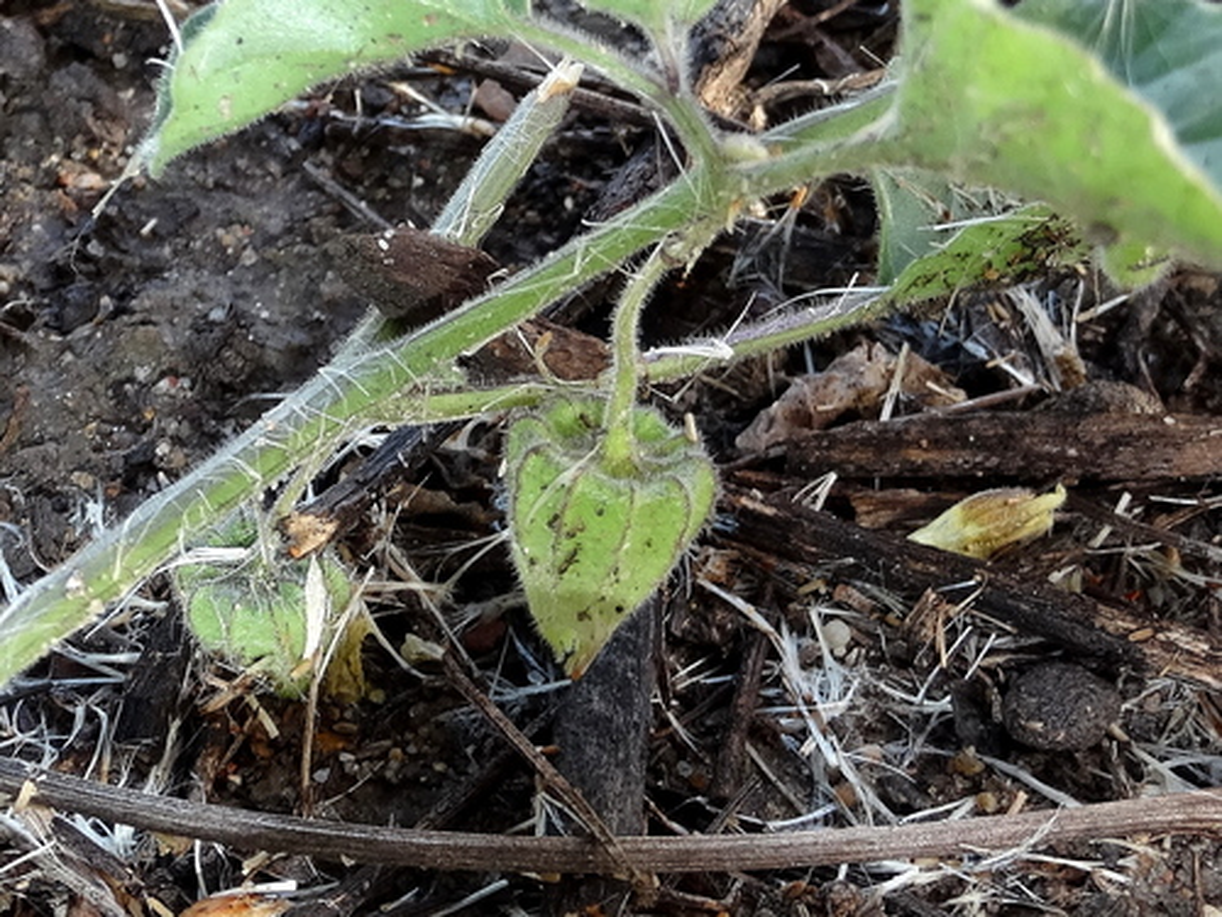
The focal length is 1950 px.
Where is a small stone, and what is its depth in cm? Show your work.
Location: (1059, 707)
Opposite edges: (1003, 710), (1118, 705)
Size in pixels = √((1118 − 1003)² + (710 − 705)²) = 115 px
Real size ≈ 1.5 cm
Depth = focal length × real size ÷ size in pixels = 1950 × 1.5 ÷ 115 = 25.4 cm
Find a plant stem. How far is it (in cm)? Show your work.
Location: (629, 363)
Opposite edges: (612, 468), (658, 245)
Size in pixels = √((658 − 612)² + (468 − 245)²) = 228 px
Real size ≈ 2.4 cm
Depth = focal length × real size ÷ size in pixels = 1950 × 2.4 ÷ 228 = 20.5 cm
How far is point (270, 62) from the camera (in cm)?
18.3
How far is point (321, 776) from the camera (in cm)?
24.2
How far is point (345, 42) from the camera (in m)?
0.185
